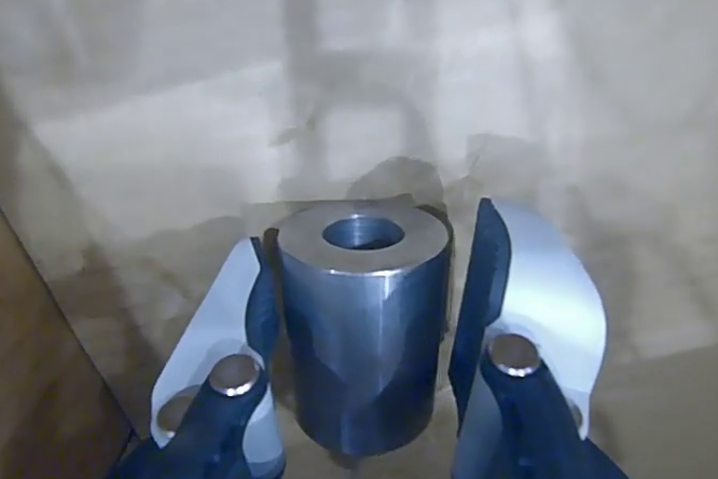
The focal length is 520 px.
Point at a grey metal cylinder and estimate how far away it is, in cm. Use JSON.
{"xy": [360, 340], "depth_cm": 10.7}
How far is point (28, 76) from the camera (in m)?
0.126
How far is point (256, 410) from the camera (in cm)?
8.2
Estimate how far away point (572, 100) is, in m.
0.130
